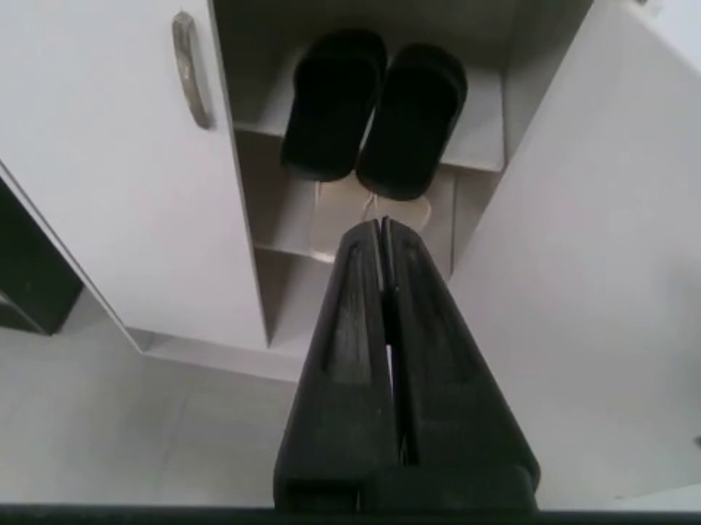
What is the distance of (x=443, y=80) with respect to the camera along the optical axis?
0.543 m

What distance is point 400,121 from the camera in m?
0.528

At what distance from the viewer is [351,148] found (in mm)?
522

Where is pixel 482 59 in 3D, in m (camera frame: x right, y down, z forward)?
(0.173, -0.268, 0.626)

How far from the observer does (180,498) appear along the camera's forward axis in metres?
0.890

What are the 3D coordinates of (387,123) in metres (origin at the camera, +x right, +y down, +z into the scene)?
(0.041, -0.154, 0.527)

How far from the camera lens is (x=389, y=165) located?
0.510 meters

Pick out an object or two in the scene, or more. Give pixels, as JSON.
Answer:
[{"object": "open door", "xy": [641, 292]}]

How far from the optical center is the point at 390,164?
0.511 metres

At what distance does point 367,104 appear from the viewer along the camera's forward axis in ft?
1.776

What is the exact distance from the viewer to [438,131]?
1.727ft
